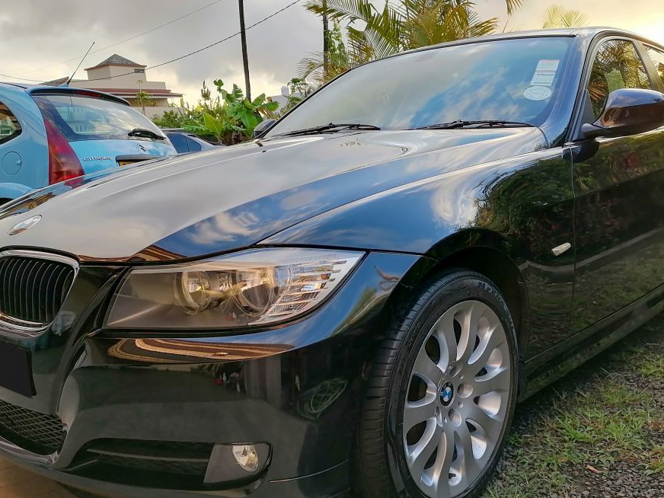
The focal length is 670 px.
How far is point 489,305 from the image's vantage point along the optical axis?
6.70 ft

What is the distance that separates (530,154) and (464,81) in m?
0.66

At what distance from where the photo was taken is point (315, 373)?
1.56 meters

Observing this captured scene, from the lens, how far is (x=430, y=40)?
29.5ft

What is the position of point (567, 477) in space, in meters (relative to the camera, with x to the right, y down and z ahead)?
(0.79, 0.77, 2.21)

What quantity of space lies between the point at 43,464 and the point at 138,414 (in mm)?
410

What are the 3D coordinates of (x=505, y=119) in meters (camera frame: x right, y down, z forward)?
(0.67, -0.50, 2.58)

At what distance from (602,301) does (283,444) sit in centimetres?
160

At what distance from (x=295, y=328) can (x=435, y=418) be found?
59cm

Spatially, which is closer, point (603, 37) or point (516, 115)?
point (516, 115)

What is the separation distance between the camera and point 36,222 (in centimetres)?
204

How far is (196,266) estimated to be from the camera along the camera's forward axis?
161cm

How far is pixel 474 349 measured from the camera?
202 centimetres

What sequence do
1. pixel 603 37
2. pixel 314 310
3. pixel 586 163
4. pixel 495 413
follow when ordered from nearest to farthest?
pixel 314 310
pixel 495 413
pixel 586 163
pixel 603 37

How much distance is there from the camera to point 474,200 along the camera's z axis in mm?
2029

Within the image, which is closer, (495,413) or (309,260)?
(309,260)

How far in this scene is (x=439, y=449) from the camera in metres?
1.91

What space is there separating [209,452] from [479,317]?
90 cm

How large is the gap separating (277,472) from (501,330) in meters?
0.88

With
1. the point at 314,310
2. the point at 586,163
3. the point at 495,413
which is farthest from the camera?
the point at 586,163

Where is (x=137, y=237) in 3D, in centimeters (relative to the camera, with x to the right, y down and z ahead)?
(-50, -3, 172)

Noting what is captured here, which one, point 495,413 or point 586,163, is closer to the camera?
point 495,413

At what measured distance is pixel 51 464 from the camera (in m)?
1.77
